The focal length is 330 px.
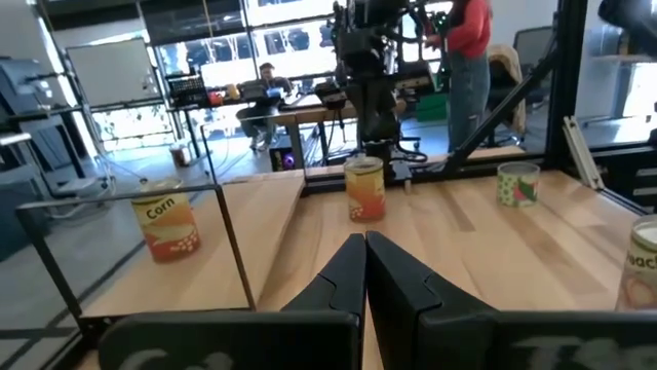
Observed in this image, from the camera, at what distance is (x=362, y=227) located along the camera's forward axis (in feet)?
1.837

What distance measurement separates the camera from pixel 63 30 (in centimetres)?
374.3

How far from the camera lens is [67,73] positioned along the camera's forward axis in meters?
3.350

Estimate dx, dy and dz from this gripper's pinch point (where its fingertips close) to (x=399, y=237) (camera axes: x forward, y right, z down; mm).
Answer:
(407, 96, 58)

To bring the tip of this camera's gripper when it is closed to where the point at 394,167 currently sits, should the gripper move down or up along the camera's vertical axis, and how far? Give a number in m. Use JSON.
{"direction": "up", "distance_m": 0.065}

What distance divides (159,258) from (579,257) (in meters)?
0.536

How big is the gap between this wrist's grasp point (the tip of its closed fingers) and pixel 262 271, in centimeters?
31.9

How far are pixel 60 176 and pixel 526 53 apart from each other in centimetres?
493.1

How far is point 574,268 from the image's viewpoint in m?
0.396

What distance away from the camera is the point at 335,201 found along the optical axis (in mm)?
677

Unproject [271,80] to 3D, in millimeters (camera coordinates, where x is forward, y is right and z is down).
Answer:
(3568, -647, -1152)

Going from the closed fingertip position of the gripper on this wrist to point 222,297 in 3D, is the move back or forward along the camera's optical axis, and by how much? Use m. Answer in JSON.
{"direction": "forward", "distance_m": 0.255}

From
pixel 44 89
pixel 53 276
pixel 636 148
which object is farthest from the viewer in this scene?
pixel 44 89

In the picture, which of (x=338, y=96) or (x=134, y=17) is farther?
(x=134, y=17)

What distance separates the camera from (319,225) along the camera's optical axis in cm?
58.9

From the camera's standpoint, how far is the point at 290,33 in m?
3.590

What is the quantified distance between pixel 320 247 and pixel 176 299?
0.221 m

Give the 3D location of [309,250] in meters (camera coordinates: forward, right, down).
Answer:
(0.520, -0.035, 0.097)

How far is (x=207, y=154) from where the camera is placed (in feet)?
11.648

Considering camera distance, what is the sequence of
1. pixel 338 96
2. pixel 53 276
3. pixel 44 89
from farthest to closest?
1. pixel 44 89
2. pixel 338 96
3. pixel 53 276

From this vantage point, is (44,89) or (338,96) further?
(44,89)

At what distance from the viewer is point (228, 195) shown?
660 millimetres

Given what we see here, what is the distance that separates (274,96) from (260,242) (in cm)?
324.8

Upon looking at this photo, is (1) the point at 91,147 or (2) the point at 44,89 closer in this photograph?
(2) the point at 44,89

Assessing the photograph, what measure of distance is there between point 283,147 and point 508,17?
2.958m

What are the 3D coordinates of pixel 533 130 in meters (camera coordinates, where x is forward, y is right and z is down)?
(3.408, 2.081, -0.599)

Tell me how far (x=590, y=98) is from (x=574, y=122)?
3.860 meters
